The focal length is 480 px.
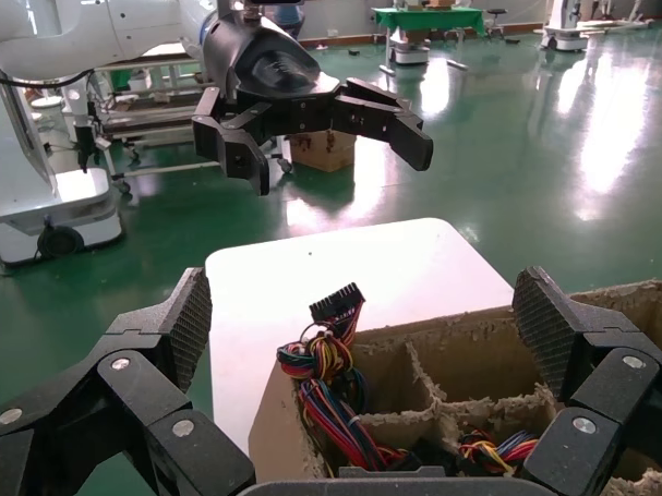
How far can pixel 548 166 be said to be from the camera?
3.030m

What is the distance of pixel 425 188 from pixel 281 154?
93.9cm

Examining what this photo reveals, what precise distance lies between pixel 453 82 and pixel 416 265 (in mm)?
4248

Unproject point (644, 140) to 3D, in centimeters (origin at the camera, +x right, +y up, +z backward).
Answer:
(223.2, 77.0, -339.0)

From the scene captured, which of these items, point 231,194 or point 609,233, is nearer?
point 609,233

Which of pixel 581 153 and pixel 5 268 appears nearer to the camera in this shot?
pixel 5 268

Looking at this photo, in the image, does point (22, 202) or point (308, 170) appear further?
point (308, 170)

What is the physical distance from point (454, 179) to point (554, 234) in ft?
2.393

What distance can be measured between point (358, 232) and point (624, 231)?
1.920m

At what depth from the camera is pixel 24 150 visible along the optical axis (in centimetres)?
204.1

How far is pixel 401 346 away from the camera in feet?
1.447

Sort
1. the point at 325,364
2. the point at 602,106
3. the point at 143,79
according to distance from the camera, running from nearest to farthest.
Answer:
the point at 325,364 → the point at 143,79 → the point at 602,106

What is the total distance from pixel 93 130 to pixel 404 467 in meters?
2.843

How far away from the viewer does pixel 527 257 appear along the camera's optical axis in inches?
86.45

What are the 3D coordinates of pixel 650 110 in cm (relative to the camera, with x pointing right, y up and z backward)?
(263.2, 113.2, -391.8)

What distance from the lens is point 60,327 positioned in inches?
73.24

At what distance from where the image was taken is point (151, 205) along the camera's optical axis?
2.725 meters

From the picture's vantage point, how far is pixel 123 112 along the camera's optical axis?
114.27 inches

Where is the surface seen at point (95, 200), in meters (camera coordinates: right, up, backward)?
(-1.117, 0.227, -2.244)

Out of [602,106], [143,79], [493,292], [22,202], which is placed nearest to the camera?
[493,292]

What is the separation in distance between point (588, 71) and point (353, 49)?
2.662 meters

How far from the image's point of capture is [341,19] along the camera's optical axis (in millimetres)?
5882

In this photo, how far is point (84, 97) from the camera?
2.623m
